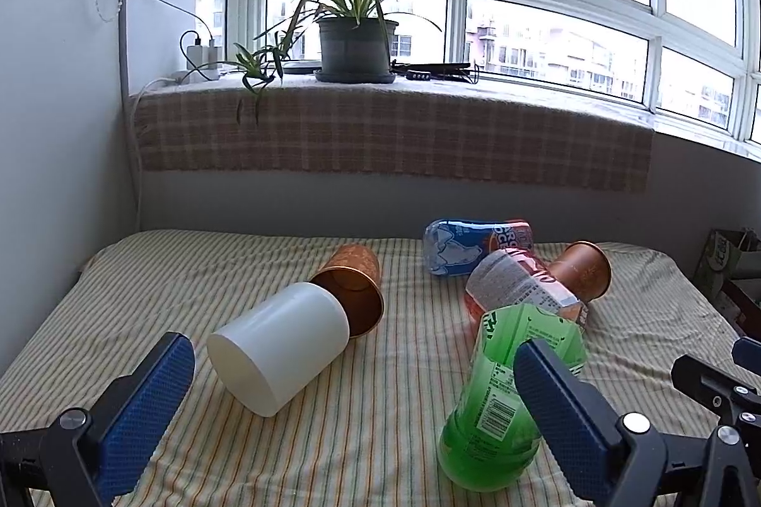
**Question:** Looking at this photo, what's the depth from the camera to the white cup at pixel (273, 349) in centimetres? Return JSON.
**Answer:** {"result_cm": 24.3}

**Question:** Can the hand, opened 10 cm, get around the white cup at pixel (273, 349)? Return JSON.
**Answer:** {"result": true}

